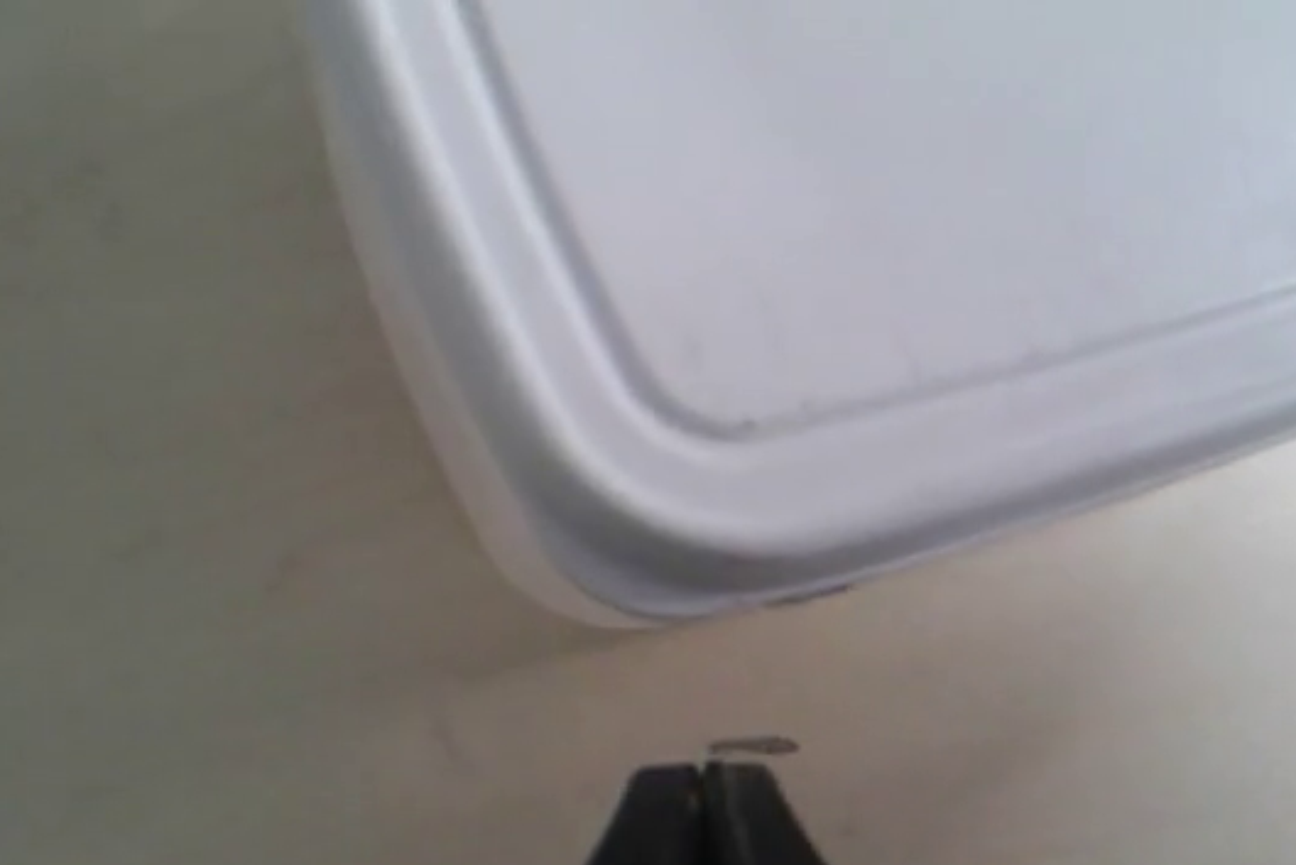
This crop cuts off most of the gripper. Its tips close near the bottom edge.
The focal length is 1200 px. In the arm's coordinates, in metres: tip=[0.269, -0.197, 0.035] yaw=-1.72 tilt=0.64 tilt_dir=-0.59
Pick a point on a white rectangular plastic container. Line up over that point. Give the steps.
White rectangular plastic container: pixel (777, 300)
Going straight down, the gripper lands at: (588, 837)
Offset right in the image ~ 0.006 m
Offset up in the image ~ 0.057 m
Image right, in the arm's axes = (cos(yaw), sin(yaw)) = (cos(-1.72), sin(-1.72)) = (-0.149, -0.989)
Image up, in the arm's axes = (-sin(yaw), cos(yaw)) = (0.989, -0.149)
Move = offset right * image right + offset up * image up = 0.006 * (-0.149, -0.989) + 0.057 * (0.989, -0.149) = (0.055, -0.014) m
Target = tip + move = (0.269, -0.197) + (0.055, -0.014) = (0.324, -0.211) m
Length of the move = sqrt(0.055**2 + (-0.014)**2) = 0.057 m
Lined up to begin with (within 0.02 m)? 0.057 >= 0.02, so no
